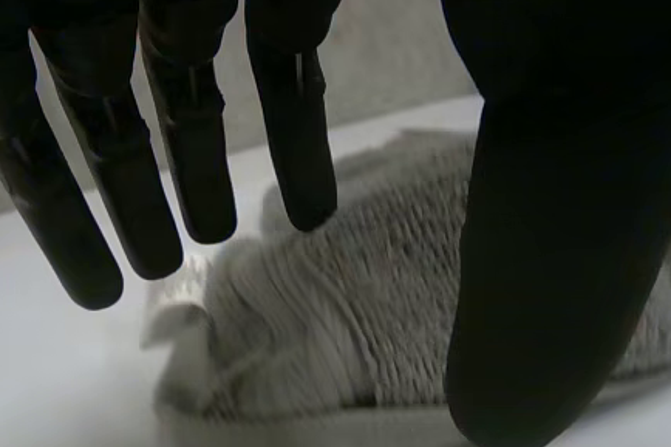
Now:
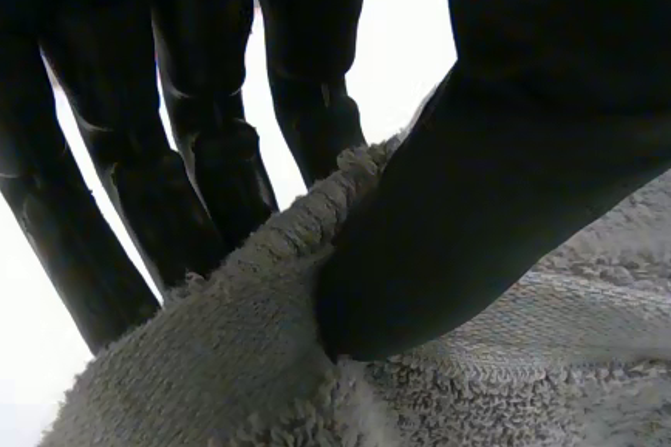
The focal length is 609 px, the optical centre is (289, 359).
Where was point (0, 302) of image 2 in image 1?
out of view
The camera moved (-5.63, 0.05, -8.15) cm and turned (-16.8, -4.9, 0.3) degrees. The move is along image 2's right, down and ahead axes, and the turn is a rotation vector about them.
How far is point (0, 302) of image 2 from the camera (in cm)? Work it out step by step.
In image 1: out of view, so can't triangulate
Estimated depth ≈ 36.1 cm
